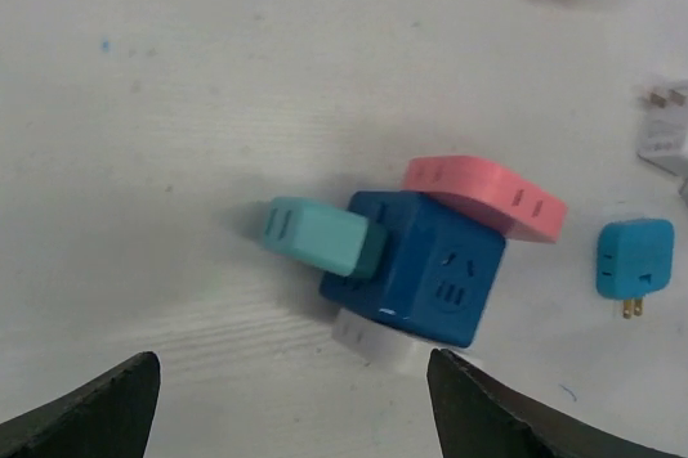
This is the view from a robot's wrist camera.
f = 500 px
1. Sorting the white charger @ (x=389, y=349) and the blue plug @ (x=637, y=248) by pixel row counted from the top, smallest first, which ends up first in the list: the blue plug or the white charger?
the blue plug
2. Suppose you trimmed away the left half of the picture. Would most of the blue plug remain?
yes
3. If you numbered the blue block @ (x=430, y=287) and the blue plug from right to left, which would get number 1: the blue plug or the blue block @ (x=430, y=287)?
the blue plug
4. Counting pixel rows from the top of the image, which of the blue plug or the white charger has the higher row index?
the white charger
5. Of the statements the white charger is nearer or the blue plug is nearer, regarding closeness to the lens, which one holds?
the white charger is nearer
